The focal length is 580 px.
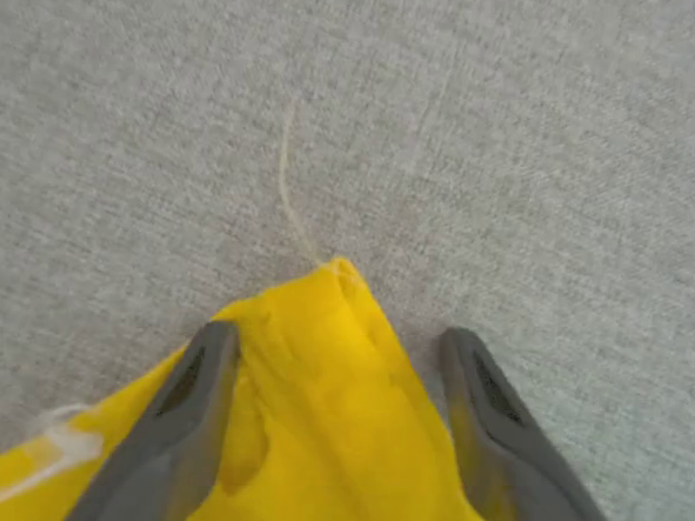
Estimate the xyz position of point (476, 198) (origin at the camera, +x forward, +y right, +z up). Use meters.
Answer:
(0.115, 0.025, 0.012)

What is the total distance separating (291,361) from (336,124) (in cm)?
4.7

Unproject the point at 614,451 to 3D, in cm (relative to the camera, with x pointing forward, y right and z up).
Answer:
(11.0, 5.0, -3.6)

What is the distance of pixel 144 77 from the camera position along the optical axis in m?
0.111

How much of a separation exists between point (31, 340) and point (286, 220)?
0.167ft

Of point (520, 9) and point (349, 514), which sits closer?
point (349, 514)

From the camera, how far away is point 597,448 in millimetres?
109

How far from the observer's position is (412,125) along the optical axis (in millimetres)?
116

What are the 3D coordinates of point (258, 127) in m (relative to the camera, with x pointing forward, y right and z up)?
(0.112, -0.017, 0.026)

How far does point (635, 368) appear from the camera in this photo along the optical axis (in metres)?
0.113

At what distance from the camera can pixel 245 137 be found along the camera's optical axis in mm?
111

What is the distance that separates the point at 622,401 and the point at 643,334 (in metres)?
0.014

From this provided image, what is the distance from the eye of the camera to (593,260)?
4.55 inches

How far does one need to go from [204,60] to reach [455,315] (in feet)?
0.227

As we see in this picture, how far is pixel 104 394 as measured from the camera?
99mm

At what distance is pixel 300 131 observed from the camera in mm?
113

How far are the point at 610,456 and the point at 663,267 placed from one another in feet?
0.126

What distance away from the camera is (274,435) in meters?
0.102

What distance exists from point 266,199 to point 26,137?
0.046 meters
